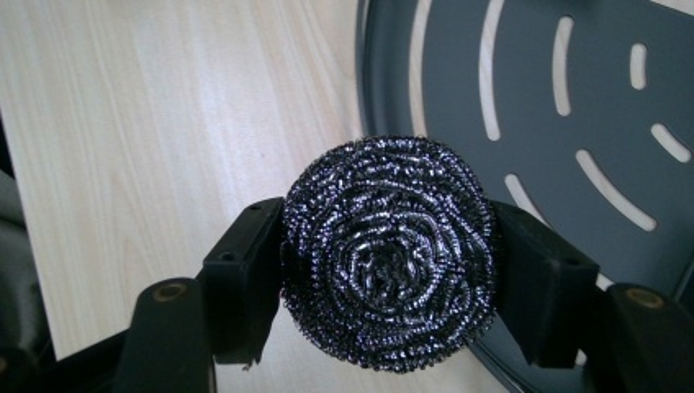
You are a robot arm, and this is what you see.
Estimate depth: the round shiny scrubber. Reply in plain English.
0.068 m.
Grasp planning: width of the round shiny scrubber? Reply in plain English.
My estimate is 0.043 m.
